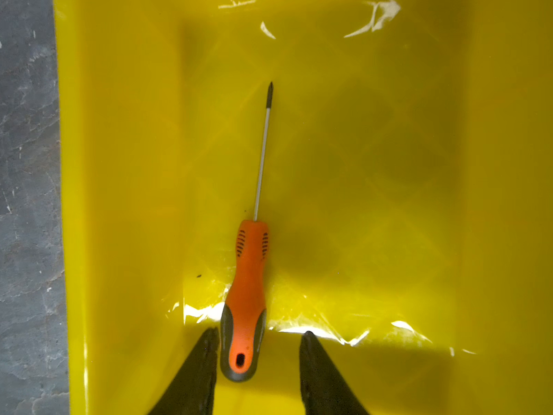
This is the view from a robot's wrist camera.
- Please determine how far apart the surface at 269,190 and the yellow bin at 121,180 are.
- 7.4 cm.
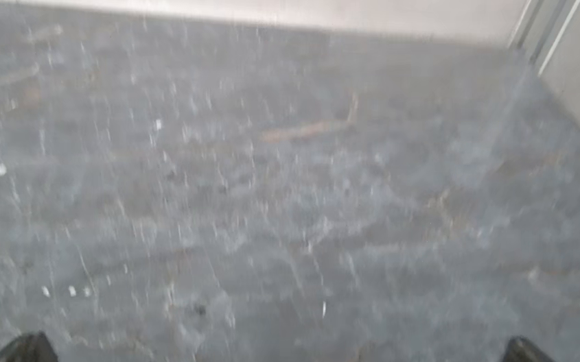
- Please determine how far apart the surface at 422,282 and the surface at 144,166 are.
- 18.9 cm.
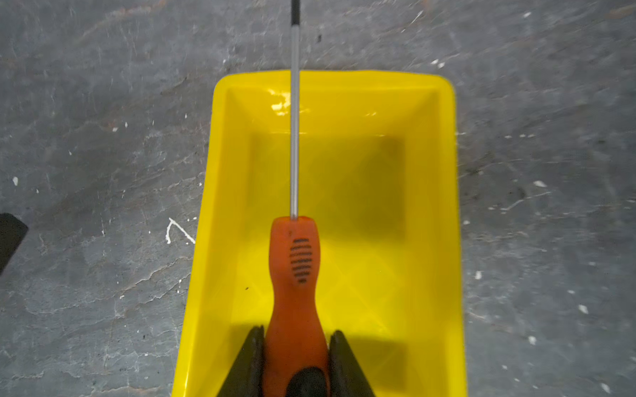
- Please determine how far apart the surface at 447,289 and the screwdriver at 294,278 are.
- 11.7 cm.
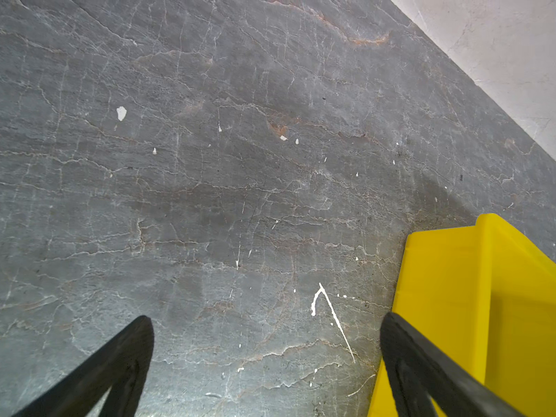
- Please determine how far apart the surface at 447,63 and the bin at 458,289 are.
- 33.1 cm.
